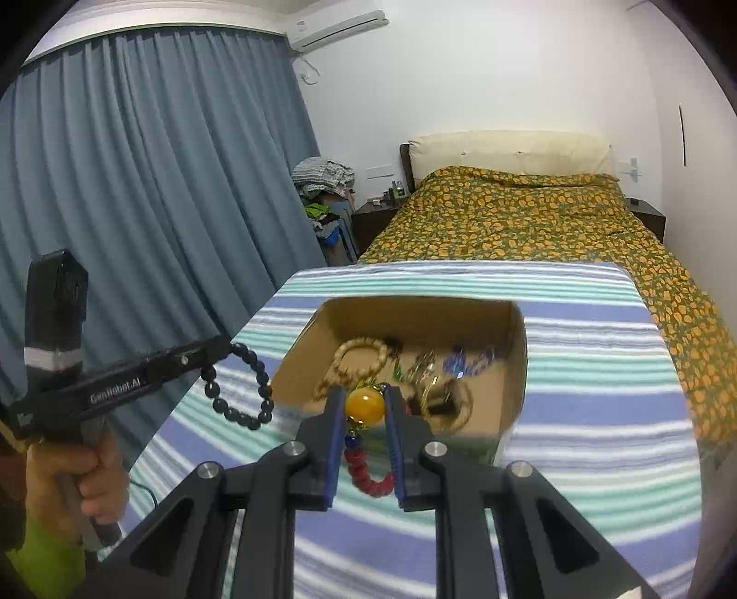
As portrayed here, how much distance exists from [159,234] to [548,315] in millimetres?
1506

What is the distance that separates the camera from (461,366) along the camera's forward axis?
376mm

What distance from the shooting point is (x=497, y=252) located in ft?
3.863

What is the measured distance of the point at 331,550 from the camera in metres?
0.223

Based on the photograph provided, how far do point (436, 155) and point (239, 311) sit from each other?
5.830 feet

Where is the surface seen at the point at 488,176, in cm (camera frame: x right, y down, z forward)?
(88.1, -99.9, 167.1)

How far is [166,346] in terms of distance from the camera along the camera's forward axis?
3.796 ft

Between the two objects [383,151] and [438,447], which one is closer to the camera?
[438,447]

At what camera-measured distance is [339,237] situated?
7.324 ft

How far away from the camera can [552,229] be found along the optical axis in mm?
1249

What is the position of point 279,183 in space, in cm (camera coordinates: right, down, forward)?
(-56.6, -91.8, 171.2)

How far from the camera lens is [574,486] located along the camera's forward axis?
19.5 centimetres

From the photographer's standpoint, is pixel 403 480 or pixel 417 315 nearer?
pixel 403 480

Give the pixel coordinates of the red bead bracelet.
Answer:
[371, 475]

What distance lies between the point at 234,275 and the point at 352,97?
1774 mm

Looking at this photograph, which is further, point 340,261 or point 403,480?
point 340,261

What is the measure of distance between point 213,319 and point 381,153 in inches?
73.68

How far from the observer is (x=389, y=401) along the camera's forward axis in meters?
0.106
